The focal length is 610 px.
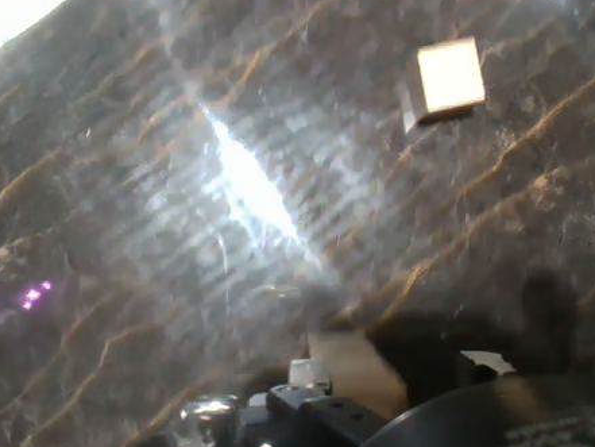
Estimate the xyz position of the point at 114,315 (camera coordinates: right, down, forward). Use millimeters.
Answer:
(-93, 46, 306)

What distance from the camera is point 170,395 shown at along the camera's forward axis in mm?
304

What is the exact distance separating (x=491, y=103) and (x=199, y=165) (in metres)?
0.15

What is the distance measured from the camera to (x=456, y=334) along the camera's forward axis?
30.9 centimetres

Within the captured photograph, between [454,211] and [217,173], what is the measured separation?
12.2cm

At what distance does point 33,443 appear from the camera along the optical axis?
30.2cm

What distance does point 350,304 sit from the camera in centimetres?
30.9

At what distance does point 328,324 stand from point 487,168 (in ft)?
0.37

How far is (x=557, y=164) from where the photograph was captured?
1.037ft

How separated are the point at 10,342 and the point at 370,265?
7.30 inches

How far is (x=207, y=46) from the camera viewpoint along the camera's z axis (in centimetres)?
31.6

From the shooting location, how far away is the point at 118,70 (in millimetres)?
314

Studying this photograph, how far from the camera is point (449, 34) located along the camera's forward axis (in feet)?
1.05

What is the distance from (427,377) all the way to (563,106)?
0.15 metres

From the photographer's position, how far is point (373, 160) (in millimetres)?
314

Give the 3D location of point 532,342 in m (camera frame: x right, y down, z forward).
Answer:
(0.118, 0.060, 0.309)

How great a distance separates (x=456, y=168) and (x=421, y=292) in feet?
0.22

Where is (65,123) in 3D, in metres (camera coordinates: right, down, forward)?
(-0.119, -0.051, 0.312)
